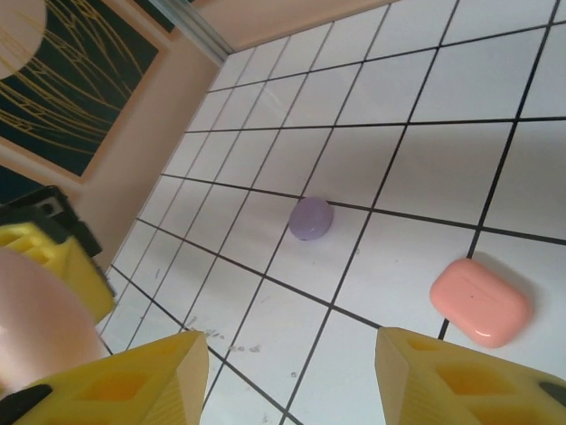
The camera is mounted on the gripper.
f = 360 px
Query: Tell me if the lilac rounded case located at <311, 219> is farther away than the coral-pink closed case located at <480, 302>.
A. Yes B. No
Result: A
